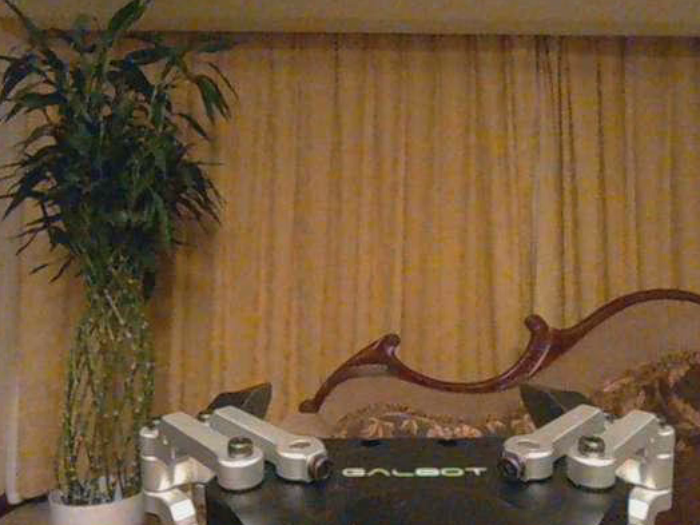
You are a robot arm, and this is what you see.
### Can you estimate how far the surface at <669, 175> is from the surface at <205, 330>? Roughly is fine. Tell me briefly.
2.4 m

### How far apart are the surface at <10, 247> and the surface at <589, 322> in real space, point to point? Roughly is fine. Answer in a sentence.
The distance is about 2.6 m.

### The surface at <205, 24> is how far from the surface at <269, 70>? Roughly is fine. Tell me briefly.
Approximately 0.4 m.

### Checking: how far is the surface at <589, 322> from my camera right now? Roughly is fine. Answer in a sentence.
It's 2.0 m away.

